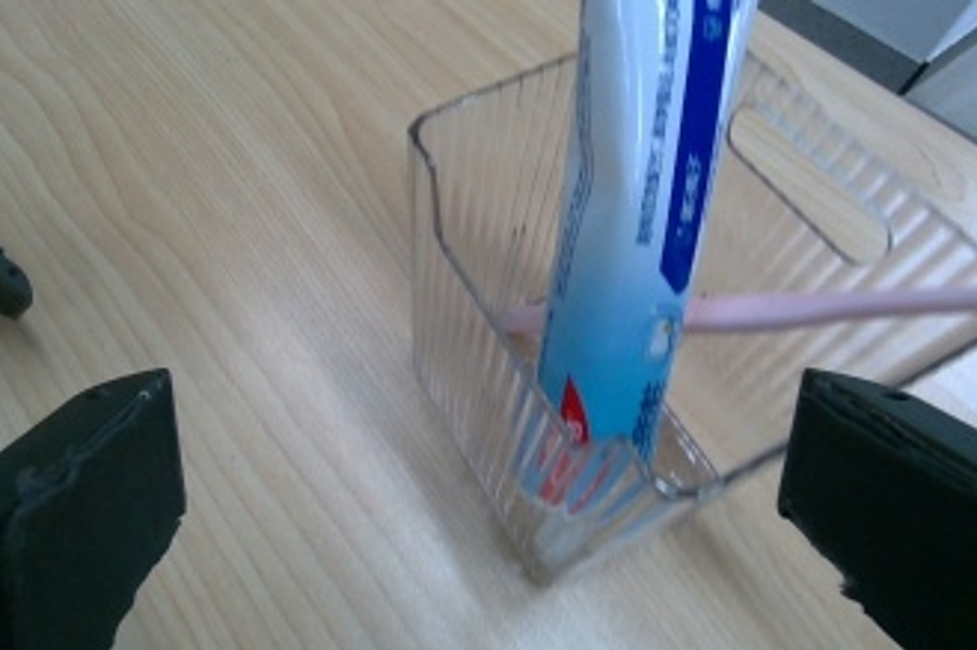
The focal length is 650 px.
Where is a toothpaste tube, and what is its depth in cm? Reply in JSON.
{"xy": [663, 46], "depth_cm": 14.4}
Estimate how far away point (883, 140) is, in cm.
33.1
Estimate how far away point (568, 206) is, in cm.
16.9
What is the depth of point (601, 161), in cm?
15.7
